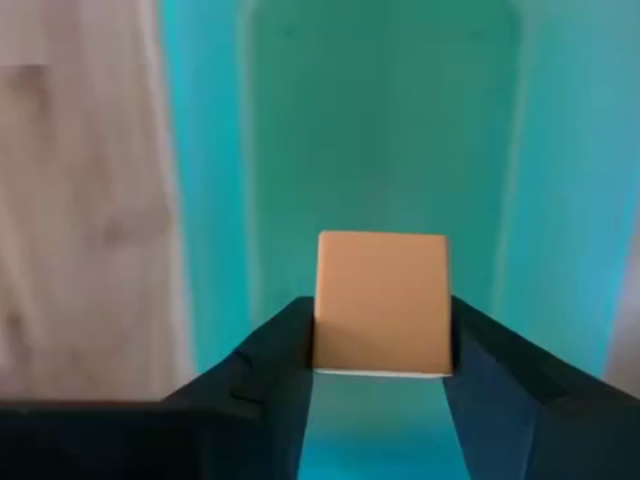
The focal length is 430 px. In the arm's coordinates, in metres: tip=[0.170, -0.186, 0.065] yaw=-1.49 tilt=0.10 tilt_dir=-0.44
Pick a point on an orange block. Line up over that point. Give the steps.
Orange block: pixel (384, 300)
Spot straight below the gripper: (378, 319)
Gap right in the picture ≈ -0.001 m
Gap up in the picture ≈ 0.010 m
Picture right, in the arm's axes = (cos(yaw), sin(yaw)) = (cos(-1.49), sin(-1.49)) = (0.081, -0.997)
Picture up, in the arm's axes = (-sin(yaw), cos(yaw)) = (0.997, 0.081)
Move = gap right × picture right + gap up × picture up = -0.001 × (0.081, -0.997) + 0.010 × (0.997, 0.081) = (0.010, 0.002) m
New position = tip + move = (0.170, -0.186) + (0.010, 0.002) = (0.180, -0.184) m
Distance to move = √(0.010² + 0.002²) = 0.010 m
Lined up already (within 0.02 m)? 0.010 < 0.02, so yes
